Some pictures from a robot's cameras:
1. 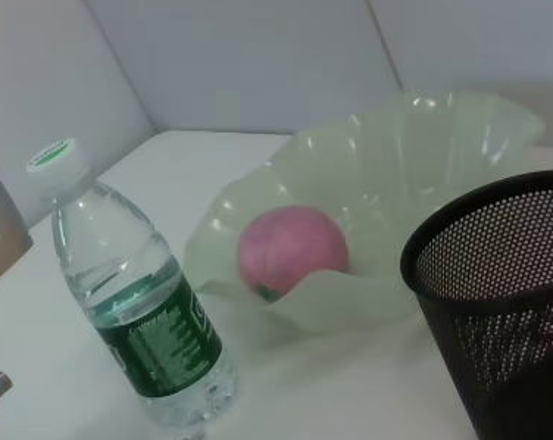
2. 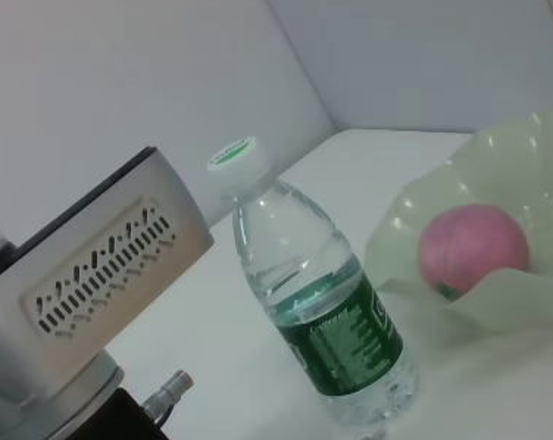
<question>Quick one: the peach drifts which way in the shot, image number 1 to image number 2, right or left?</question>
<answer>right</answer>
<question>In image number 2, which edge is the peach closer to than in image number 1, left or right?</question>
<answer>right</answer>
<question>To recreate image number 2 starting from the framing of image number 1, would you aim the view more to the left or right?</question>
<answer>left</answer>
